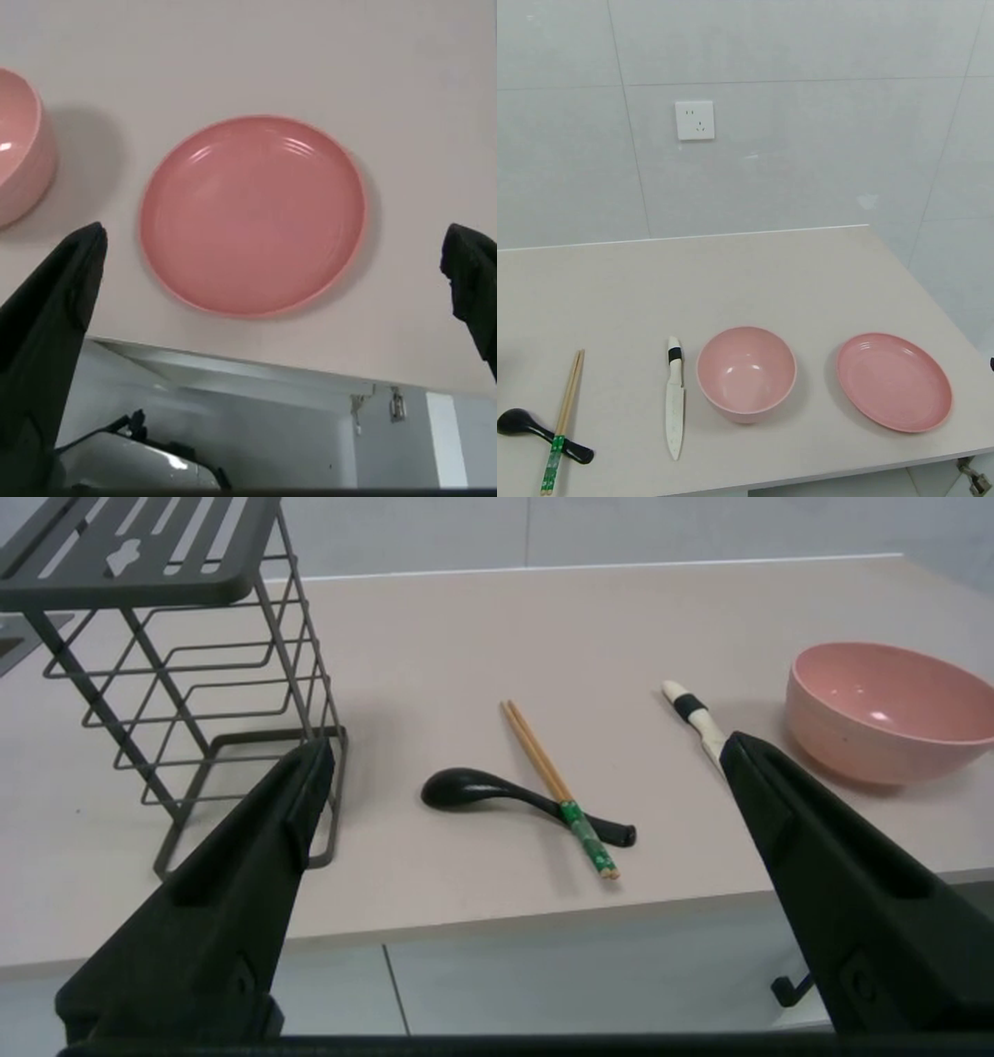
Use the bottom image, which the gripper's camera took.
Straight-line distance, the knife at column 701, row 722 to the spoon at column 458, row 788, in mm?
236 mm.

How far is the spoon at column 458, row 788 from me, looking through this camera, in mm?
386 mm.

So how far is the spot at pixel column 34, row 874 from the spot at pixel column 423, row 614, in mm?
474 mm.

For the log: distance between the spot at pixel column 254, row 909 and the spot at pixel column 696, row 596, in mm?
757 mm.

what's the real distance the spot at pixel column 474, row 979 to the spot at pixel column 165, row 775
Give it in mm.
305 mm.

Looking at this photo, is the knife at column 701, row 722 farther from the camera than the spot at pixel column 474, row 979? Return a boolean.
True

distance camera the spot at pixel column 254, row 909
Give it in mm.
84 mm.

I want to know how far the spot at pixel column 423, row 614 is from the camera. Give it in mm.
661 mm.

